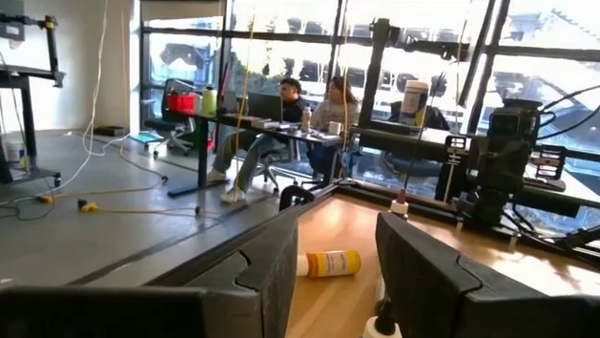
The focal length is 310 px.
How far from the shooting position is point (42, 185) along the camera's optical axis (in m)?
2.940

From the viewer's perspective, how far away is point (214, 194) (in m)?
3.353

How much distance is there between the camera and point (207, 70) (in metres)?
4.331

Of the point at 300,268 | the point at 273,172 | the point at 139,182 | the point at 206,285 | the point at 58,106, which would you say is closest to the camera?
the point at 206,285

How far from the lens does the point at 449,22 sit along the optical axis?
2560mm

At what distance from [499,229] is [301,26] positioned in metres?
3.253

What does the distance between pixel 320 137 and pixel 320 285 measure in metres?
1.889

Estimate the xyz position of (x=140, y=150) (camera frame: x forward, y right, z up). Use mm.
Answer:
(4561, -2350, 274)

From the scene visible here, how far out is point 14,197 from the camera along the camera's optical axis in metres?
2.644

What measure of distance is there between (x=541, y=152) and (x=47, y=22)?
3.516 metres

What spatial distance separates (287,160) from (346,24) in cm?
166.5

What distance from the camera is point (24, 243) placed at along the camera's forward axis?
2008 millimetres

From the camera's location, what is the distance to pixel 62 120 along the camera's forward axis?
14.719 ft

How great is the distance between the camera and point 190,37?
436.8 centimetres

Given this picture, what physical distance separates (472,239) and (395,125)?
0.610 metres

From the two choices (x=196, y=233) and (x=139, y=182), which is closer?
(x=196, y=233)

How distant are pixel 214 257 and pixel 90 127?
5385 millimetres

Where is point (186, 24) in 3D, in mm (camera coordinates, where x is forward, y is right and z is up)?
(4352, -1599, 2037)

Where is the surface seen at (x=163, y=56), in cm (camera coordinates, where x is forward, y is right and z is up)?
(466.1, -205.7, 169.1)

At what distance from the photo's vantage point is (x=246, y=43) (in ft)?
12.560

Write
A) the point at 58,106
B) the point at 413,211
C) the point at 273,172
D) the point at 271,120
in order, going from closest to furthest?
the point at 413,211 → the point at 271,120 → the point at 273,172 → the point at 58,106

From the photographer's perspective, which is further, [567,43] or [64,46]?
[64,46]
